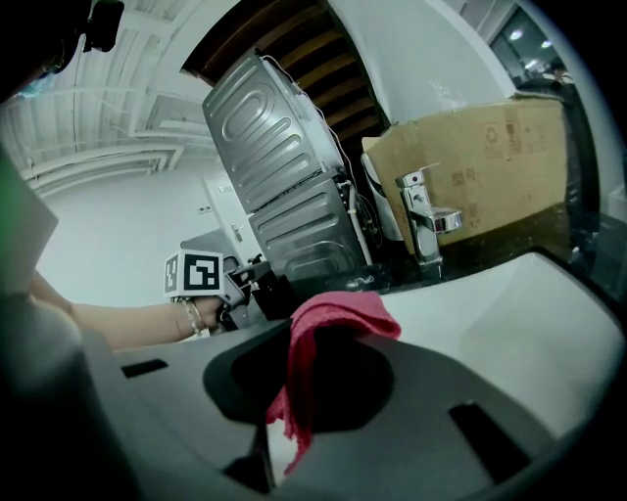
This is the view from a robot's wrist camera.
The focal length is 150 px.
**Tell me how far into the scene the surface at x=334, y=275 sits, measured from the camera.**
approximately 38.2 centimeters

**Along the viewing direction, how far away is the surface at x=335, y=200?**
approximately 56.5 centimeters

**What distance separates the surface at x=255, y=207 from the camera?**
approximately 72.4 centimeters

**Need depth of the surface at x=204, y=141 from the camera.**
approximately 157.3 centimeters

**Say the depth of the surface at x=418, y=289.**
approximately 21.5 centimeters

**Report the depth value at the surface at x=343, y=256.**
approximately 63.8 centimeters

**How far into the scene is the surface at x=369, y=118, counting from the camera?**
approximately 146.8 centimeters

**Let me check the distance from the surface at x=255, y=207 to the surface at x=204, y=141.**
approximately 196.5 centimeters

